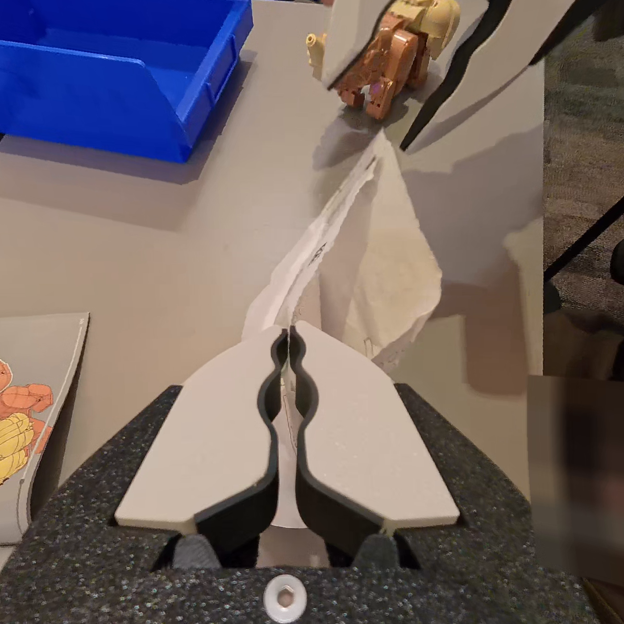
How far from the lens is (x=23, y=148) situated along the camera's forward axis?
398 mm

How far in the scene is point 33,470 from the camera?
21.5 cm

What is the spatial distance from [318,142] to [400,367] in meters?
0.258

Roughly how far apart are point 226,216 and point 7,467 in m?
0.267

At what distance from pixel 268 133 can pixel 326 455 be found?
406 millimetres

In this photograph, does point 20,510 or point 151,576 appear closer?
point 151,576

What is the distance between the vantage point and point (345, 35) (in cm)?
16.0

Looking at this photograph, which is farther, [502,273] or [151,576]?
[502,273]

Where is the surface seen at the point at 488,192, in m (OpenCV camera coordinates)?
(0.167, -0.111, 0.373)

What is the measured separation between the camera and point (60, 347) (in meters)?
0.285

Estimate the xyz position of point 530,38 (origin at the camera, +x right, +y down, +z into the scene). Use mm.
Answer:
(86, -107, 165)

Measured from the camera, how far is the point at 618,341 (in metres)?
0.411

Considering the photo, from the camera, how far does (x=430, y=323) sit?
0.999 ft

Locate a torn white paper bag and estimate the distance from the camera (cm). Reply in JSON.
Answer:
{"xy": [380, 259], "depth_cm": 16.7}

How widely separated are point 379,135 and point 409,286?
7.8cm

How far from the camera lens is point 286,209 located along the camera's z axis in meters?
0.361

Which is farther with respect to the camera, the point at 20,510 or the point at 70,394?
the point at 70,394

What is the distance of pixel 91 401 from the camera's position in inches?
10.52

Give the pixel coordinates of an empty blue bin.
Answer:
(68, 41)
